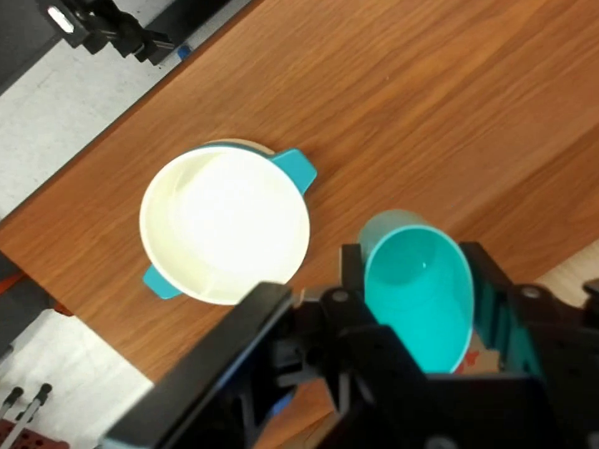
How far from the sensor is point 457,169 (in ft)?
1.260

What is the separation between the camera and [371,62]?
358 mm

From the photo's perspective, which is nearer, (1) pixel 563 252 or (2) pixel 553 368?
(2) pixel 553 368

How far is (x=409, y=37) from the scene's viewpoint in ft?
1.151

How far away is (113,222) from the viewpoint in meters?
0.407

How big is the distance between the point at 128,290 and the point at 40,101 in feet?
2.665

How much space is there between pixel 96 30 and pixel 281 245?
0.691 feet

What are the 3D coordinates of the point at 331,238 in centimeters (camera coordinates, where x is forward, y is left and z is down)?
(41.0, -2.9, 1.3)

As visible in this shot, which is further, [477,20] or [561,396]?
[477,20]

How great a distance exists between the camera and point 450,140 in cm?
37.6

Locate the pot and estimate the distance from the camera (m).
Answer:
(228, 225), 0.408 m

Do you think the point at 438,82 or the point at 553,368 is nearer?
the point at 553,368

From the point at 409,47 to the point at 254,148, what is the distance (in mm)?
145

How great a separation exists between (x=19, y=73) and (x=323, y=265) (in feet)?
0.947

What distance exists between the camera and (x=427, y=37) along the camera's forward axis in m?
0.350

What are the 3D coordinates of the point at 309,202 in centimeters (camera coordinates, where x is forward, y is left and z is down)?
(39.9, -0.9, -1.9)

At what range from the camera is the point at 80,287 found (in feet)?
1.409

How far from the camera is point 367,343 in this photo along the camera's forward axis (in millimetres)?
97
